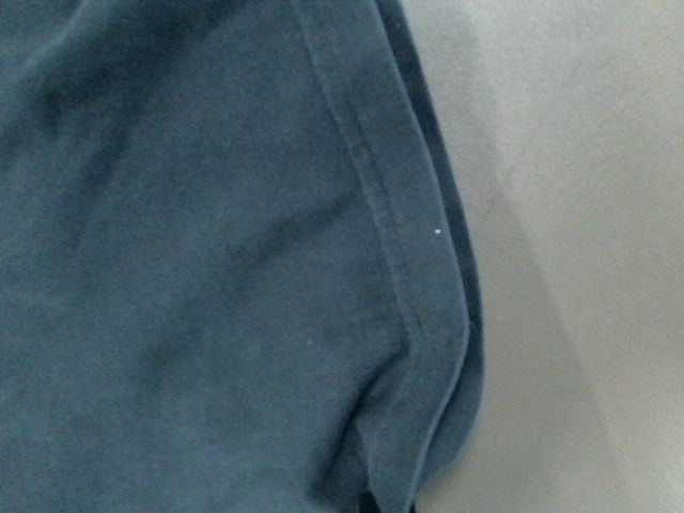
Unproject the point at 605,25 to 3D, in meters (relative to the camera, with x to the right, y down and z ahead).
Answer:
(0.073, -0.064, 0.136)

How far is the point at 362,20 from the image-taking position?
5.41 inches

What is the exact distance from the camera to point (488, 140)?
14.3 cm

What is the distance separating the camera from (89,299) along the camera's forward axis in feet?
0.546

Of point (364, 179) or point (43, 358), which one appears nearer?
point (364, 179)

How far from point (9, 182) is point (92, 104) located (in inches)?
1.65

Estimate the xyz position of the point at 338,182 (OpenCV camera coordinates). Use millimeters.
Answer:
(-2, -21, 145)

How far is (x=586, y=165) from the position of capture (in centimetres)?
14.0

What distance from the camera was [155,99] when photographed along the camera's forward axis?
15.6cm

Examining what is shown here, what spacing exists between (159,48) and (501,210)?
0.115 metres

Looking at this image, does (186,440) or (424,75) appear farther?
(186,440)

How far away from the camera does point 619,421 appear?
145 mm

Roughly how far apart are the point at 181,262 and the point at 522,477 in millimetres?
125

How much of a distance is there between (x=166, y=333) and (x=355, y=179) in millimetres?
79

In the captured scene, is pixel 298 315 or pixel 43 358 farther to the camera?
pixel 43 358

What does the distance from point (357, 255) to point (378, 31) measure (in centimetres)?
6.3

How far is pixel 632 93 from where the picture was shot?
0.448ft

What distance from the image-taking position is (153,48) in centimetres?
15.2

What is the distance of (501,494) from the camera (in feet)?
0.501

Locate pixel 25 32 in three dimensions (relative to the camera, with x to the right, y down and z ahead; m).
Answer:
(-0.103, -0.072, 0.159)
